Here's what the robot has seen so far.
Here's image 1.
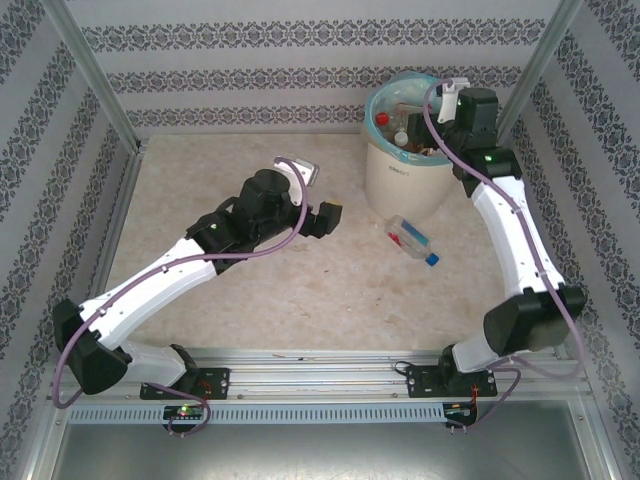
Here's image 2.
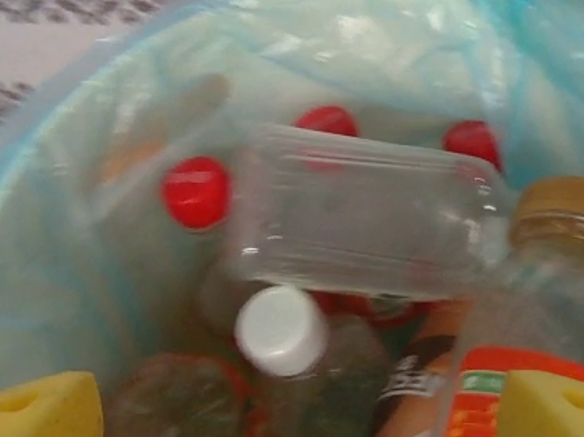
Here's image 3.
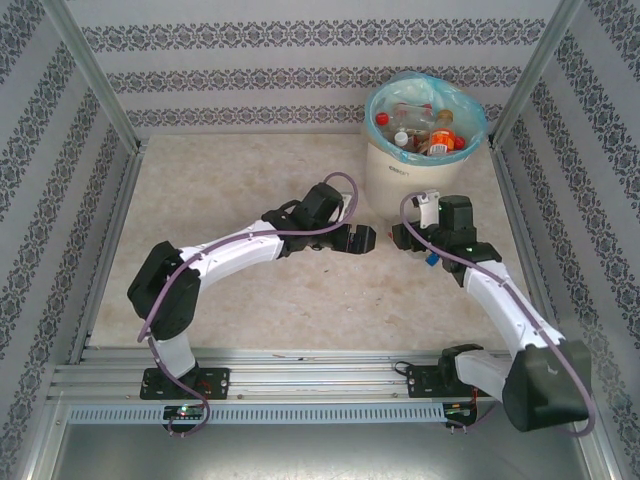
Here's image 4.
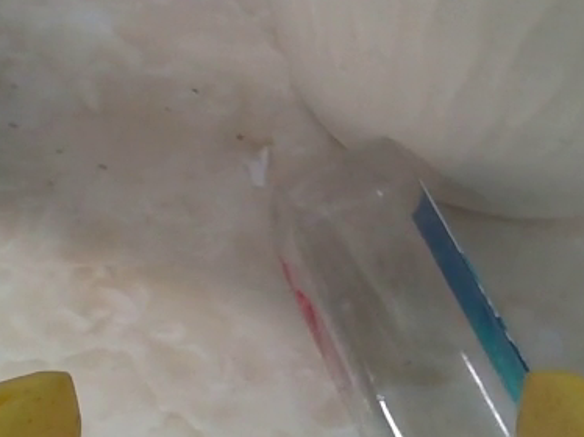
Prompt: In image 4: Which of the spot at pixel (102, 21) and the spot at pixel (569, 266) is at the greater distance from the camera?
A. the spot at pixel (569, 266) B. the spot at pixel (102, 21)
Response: B. the spot at pixel (102, 21)

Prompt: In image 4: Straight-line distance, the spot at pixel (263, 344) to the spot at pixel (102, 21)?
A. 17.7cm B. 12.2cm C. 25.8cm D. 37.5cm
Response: A. 17.7cm

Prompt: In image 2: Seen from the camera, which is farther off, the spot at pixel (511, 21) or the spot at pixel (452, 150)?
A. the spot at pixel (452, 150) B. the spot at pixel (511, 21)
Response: A. the spot at pixel (452, 150)

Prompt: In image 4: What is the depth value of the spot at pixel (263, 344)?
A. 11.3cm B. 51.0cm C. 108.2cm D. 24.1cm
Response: D. 24.1cm

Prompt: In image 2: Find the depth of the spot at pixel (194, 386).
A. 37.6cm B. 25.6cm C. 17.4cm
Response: B. 25.6cm

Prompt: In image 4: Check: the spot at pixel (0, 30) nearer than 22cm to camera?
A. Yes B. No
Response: B. No

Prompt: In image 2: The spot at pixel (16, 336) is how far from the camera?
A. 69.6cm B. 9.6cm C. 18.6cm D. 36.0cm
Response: C. 18.6cm

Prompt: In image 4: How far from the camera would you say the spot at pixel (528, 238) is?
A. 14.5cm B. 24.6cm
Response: B. 24.6cm

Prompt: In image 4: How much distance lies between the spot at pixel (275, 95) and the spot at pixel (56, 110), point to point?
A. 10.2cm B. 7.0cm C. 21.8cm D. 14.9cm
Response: A. 10.2cm

